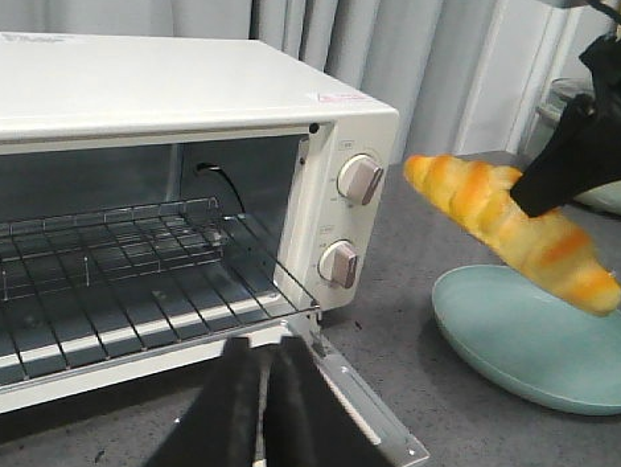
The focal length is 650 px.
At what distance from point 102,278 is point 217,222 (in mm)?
124

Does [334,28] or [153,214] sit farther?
[334,28]

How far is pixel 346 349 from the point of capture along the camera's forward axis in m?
0.540

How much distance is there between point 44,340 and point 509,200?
0.316 m

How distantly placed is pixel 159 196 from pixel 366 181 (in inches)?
9.70

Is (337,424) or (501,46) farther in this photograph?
(501,46)

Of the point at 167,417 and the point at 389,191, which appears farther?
the point at 389,191

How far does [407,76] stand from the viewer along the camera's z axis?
915 mm

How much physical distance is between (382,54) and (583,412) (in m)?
0.542

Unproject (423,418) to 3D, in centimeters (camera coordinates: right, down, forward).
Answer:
(8.1, 13.4, 48.8)

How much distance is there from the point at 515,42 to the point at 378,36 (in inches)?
10.70

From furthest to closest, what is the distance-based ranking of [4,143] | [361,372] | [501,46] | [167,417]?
[501,46] > [361,372] > [167,417] > [4,143]

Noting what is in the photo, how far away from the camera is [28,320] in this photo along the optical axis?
1.521 feet

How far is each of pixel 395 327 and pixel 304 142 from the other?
203 mm

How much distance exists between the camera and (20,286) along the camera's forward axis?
0.499 m

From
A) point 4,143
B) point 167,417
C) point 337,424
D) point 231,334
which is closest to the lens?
point 337,424

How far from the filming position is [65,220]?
58.6 centimetres

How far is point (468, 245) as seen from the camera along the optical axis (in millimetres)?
737

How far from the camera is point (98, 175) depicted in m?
0.593

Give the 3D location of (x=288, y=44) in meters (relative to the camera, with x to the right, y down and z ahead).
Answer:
(-0.026, -0.230, 0.776)

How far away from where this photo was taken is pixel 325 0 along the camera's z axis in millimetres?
785

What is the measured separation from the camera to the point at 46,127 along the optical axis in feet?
1.099

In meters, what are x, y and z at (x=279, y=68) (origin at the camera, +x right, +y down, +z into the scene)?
(-0.026, -0.138, 0.533)
